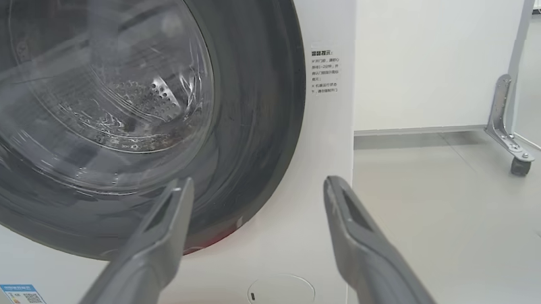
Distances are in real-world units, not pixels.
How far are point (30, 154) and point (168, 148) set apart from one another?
7.20 inches

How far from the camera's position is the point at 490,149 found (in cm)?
105.3

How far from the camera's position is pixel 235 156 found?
1.292ft

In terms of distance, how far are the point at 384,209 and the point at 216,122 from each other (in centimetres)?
59.6

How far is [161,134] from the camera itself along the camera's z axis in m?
0.435

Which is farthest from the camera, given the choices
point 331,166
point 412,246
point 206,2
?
point 412,246

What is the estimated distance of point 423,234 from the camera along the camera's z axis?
2.441ft

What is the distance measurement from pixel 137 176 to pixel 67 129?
4.46 inches

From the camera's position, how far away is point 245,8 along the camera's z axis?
0.322 metres

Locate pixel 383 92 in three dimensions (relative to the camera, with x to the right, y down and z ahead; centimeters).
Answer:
(32.4, -16.9, 97.0)

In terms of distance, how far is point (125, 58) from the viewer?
0.394 meters

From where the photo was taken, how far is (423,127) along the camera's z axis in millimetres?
1020

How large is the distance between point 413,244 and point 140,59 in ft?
2.140

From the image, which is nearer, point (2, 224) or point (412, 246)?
point (2, 224)

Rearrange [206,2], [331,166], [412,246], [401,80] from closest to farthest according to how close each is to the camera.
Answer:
[206,2]
[331,166]
[412,246]
[401,80]

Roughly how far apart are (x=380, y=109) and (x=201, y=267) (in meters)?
0.723

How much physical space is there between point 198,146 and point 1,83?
0.826 feet

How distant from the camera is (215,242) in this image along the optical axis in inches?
17.25

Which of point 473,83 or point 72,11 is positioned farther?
point 473,83

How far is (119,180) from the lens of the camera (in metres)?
0.434

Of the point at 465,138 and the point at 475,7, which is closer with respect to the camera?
the point at 475,7

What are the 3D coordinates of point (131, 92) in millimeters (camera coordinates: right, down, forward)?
(-173, -73, 420)

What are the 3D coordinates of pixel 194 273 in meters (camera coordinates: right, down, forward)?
(-0.117, 0.186, 0.496)
